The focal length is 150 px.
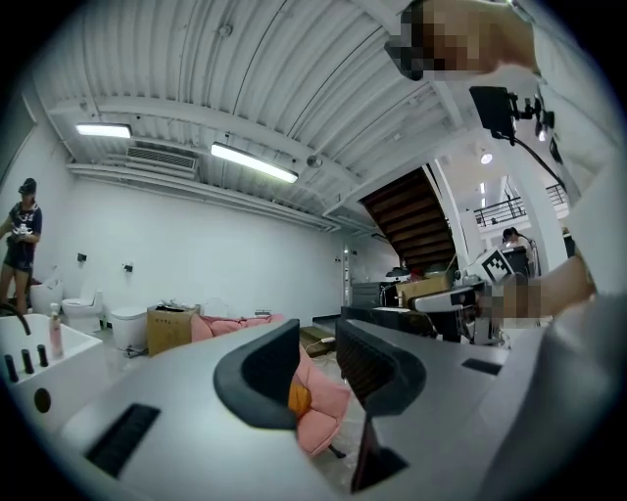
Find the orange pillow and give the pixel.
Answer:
(297, 397)

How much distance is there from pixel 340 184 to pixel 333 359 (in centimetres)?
291.1

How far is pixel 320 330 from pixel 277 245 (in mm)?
1953

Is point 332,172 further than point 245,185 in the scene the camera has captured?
No

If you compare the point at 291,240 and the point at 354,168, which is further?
the point at 291,240

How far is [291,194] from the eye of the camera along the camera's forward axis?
2850 mm

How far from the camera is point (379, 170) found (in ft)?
6.611

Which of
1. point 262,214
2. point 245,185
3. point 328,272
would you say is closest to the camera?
point 245,185

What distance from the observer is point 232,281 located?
2397 millimetres

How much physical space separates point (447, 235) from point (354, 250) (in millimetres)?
2427

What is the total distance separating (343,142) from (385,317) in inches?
84.07

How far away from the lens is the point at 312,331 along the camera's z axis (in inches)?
104.68

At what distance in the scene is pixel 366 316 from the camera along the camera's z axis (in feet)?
4.399

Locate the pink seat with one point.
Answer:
(328, 405)

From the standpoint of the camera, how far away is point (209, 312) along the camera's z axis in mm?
1871

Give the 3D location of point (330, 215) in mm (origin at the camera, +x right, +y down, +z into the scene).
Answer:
(319, -710, 3151)

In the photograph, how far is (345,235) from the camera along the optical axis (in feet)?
13.799

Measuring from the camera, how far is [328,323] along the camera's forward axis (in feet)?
9.766

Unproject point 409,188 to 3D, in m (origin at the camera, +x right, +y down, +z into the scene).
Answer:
(1.592, -1.031, 2.188)
